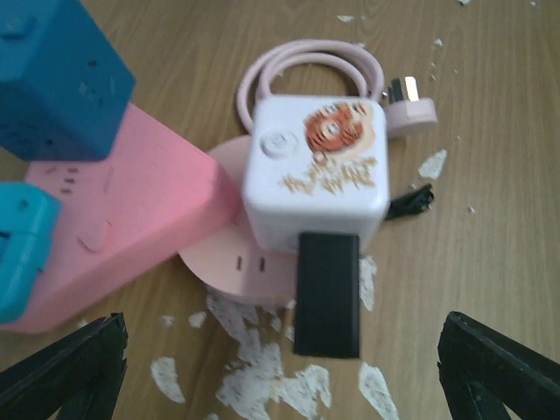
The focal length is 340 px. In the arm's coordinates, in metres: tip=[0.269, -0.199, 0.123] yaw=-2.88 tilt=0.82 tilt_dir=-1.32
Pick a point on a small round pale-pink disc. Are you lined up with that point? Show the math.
Small round pale-pink disc: at (227, 271)
Spot straight below the gripper: (280, 342)
Gap right in the image ≈ -0.028 m
Gap up in the image ≈ 0.035 m
Image right, in the arm's axes = (cos(yaw), sin(yaw)) = (cos(-2.88), sin(-2.88)) = (-0.966, -0.259)
Image up, in the arm's axes = (-sin(yaw), cos(yaw)) = (0.259, -0.966)
Move = gap right × image right + gap up × image up = -0.028 × (-0.966, -0.259) + 0.035 × (0.259, -0.966) = (0.036, -0.027) m
Target = tip + move = (0.269, -0.199) + (0.036, -0.027) = (0.305, -0.226) m
Distance to move = √(0.036² + (-0.027)²) = 0.045 m
Lined up (within 0.02 m)? 0.045 ≥ 0.02, so no
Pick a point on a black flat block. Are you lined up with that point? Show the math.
Black flat block: at (326, 293)
Spot straight below the gripper: (280, 342)
Gap right in the image ≈ 0.018 m
Gap up in the image ≈ 0.017 m
Image right, in the arm's axes = (cos(yaw), sin(yaw)) = (cos(-2.88), sin(-2.88)) = (-0.966, -0.259)
Image up, in the arm's axes = (-sin(yaw), cos(yaw)) = (0.259, -0.966)
Move = gap right × image right + gap up × image up = 0.018 × (-0.966, -0.259) + 0.017 × (0.259, -0.966) = (-0.013, -0.021) m
Target = tip + move = (0.269, -0.199) + (-0.013, -0.021) = (0.256, -0.220) m
Distance to move = √((-0.013)² + (-0.021)²) = 0.025 m
Lined up (within 0.02 m)? 0.025 ≥ 0.02, so no
